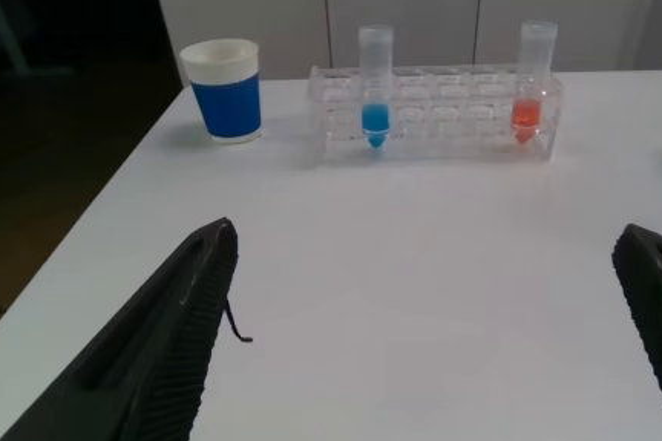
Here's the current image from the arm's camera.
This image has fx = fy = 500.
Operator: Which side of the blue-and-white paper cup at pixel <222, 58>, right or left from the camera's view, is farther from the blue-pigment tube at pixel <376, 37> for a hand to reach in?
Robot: left
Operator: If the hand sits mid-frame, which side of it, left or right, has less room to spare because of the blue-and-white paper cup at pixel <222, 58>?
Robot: left
